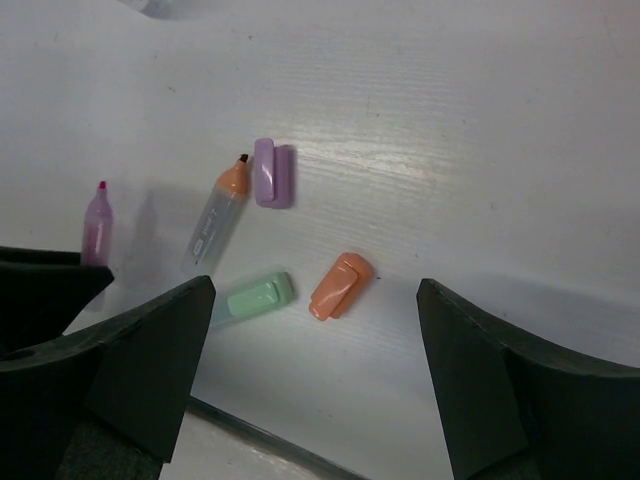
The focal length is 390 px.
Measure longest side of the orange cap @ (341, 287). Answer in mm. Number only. 47
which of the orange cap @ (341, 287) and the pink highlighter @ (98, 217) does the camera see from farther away pink highlighter
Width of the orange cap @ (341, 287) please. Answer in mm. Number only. 24
